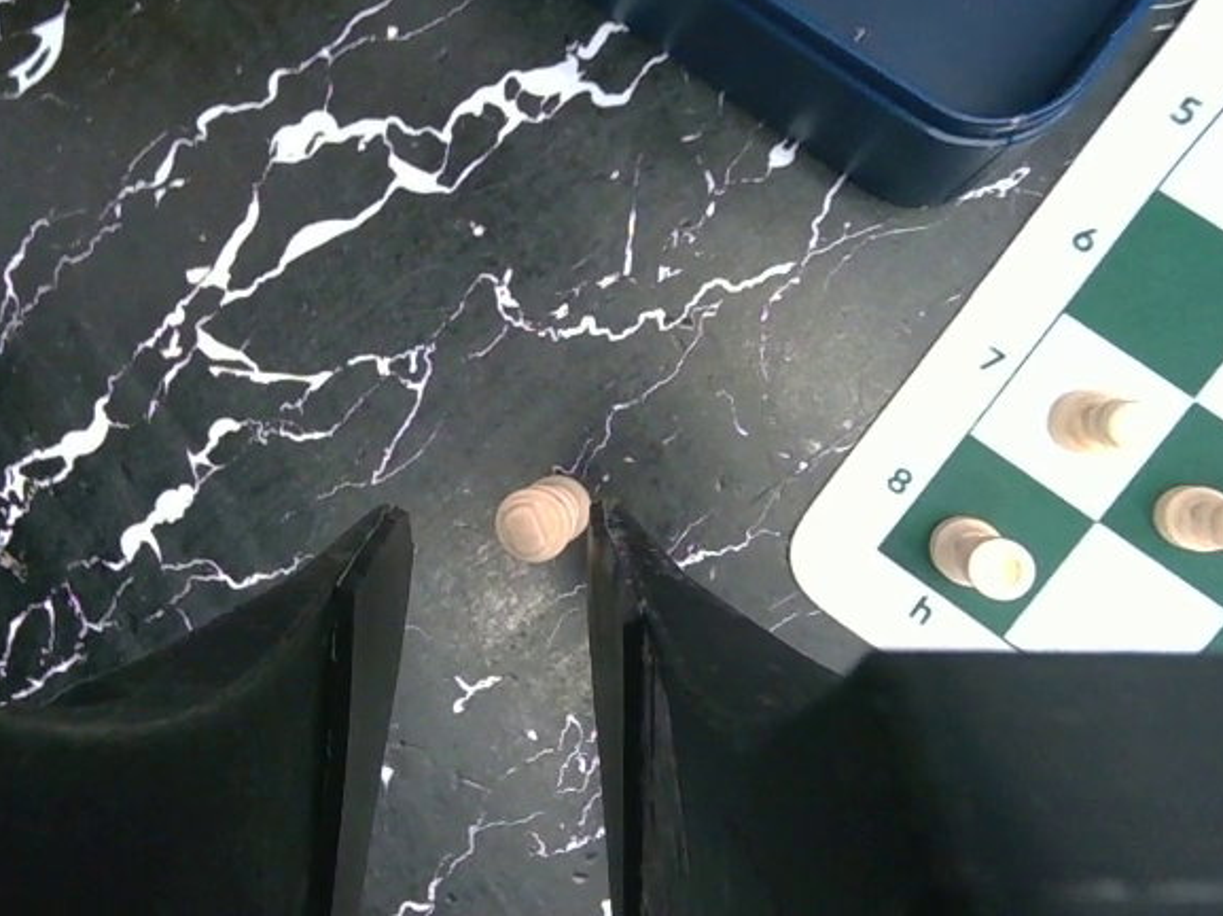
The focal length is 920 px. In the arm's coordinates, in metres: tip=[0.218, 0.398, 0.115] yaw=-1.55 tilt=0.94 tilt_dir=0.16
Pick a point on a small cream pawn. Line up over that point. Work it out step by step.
Small cream pawn: pixel (984, 560)
Going straight down, the gripper lands at: (556, 506)
Gap right in the picture ≈ 0.094 m
Gap up in the picture ≈ -0.012 m
Picture right, in the arm's axes = (cos(yaw), sin(yaw)) = (cos(-1.55), sin(-1.55)) = (0.021, -1.000)
Picture up, in the arm's axes = (-sin(yaw), cos(yaw)) = (1.000, 0.021)
Move = gap right * picture right + gap up * picture up = 0.094 * (0.021, -1.000) + (-0.012) * (1.000, 0.021) = (-0.010, -0.094) m
Goal = tip + move = (0.218, 0.398) + (-0.010, -0.094) = (0.208, 0.304) m
Length of the move = sqrt((-0.010)^2 + (-0.094)^2) = 0.095 m
Lined up before moving (within 0.02 m)? 0.095 >= 0.02, so no
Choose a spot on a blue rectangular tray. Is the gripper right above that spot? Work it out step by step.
Blue rectangular tray: pixel (910, 37)
Going straight down, the gripper lands at: (556, 506)
Gap right in the picture ≈ 0.087 m
Gap up in the picture ≈ 0.116 m
Picture right, in the arm's axes = (cos(yaw), sin(yaw)) = (cos(-1.55), sin(-1.55)) = (0.021, -1.000)
Picture up, in the arm's axes = (-sin(yaw), cos(yaw)) = (1.000, 0.021)
Move = gap right * picture right + gap up * picture up = 0.087 * (0.021, -1.000) + 0.116 * (1.000, 0.021) = (0.118, -0.085) m
Goal = tip + move = (0.218, 0.398) + (0.118, -0.085) = (0.336, 0.313) m
Length of the move = sqrt(0.118^2 + (-0.085)^2) = 0.145 m
Lined up (within 0.02 m)? 0.145 >= 0.02, so no
